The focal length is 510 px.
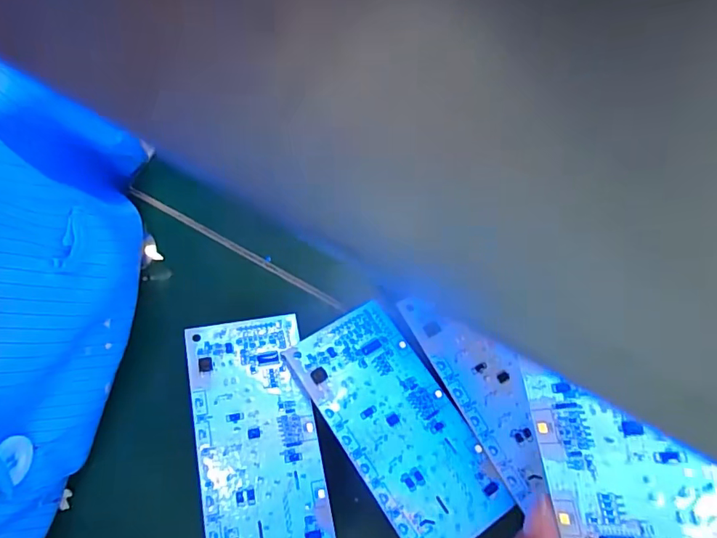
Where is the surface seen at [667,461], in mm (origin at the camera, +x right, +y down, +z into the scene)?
(90, 56, 150)

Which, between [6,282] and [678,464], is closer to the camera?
[678,464]

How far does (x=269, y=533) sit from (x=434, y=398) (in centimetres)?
9.6

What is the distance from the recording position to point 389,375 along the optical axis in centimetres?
24.4

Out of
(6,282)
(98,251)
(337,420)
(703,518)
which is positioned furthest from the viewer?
(337,420)

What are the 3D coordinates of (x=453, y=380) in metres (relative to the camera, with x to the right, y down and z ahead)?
(0.045, 0.053, 0.239)

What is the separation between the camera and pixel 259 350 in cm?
24.9

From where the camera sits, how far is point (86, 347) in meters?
0.218

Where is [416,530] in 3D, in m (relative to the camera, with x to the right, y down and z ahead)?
(0.025, 0.112, 0.213)

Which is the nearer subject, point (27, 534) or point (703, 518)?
point (703, 518)

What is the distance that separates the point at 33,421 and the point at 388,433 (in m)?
0.152

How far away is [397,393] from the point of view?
9.47 inches

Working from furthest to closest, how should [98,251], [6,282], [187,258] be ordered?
[187,258] > [98,251] > [6,282]

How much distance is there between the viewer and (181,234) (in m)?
0.283

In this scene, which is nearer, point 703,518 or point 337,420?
point 703,518

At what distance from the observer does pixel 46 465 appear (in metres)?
0.212

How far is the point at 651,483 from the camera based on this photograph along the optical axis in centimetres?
15.2

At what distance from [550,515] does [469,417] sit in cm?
6.9

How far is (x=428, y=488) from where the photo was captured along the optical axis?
22.3cm

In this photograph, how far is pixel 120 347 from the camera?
238 mm

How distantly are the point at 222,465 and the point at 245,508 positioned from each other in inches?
0.85

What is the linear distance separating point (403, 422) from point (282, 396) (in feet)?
0.193

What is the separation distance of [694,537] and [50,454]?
0.241 metres
